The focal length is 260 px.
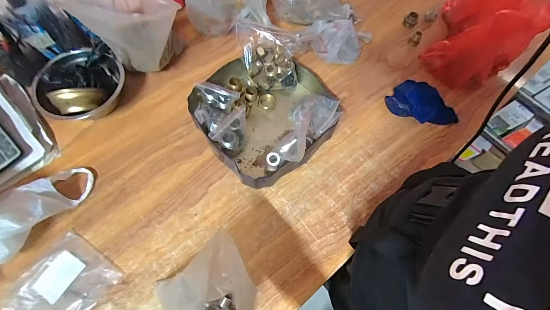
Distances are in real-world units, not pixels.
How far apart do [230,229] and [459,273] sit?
1.212 ft

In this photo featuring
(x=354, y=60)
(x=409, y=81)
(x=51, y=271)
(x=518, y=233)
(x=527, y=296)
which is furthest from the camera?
(x=354, y=60)

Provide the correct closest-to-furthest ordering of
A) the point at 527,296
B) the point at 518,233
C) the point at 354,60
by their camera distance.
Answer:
1. the point at 527,296
2. the point at 518,233
3. the point at 354,60

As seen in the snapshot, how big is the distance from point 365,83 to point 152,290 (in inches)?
23.91

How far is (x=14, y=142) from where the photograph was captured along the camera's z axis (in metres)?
0.50

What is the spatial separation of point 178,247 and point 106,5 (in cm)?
42.3

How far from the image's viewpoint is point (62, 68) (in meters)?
0.52

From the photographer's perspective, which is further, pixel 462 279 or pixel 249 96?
pixel 249 96

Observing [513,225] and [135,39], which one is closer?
[513,225]

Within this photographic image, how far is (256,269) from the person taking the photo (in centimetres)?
45.7

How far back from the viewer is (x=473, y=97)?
23.87 inches

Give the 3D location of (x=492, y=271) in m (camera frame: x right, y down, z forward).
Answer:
(0.140, 0.075, 0.168)

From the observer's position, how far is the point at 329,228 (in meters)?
0.49

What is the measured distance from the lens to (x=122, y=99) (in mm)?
581

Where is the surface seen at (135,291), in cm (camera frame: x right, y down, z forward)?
(-23.6, 23.1, 44.0)

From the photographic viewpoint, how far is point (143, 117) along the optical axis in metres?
0.58

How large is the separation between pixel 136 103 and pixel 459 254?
623mm

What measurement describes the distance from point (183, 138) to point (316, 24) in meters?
0.41

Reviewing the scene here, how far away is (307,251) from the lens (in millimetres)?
473

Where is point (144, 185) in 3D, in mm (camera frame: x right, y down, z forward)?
(-255, 60, 512)

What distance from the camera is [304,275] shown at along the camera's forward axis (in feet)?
1.50

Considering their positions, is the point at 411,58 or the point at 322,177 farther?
the point at 411,58

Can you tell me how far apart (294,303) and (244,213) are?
0.576 ft
